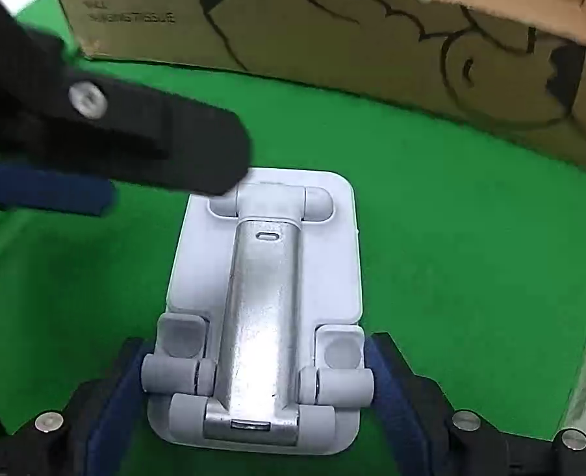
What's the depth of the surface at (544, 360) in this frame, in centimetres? About 12.8cm
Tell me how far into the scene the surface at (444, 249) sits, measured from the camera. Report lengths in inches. About 6.2in
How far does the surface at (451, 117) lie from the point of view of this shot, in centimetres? About 20.2cm
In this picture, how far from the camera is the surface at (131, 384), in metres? About 0.093m
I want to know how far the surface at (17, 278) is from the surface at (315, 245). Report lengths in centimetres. About 13.9cm
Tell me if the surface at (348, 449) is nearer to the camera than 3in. No
